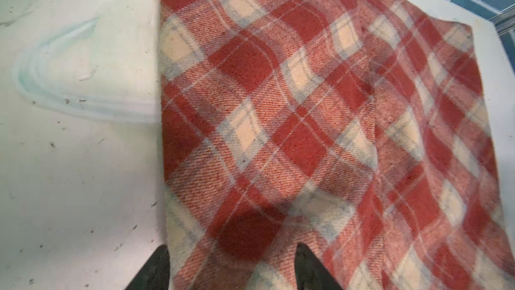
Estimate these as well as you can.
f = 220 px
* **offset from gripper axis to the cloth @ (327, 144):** 9.5 centimetres to the right, 2.1 centimetres down.
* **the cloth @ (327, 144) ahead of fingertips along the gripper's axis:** 11.7 centimetres.
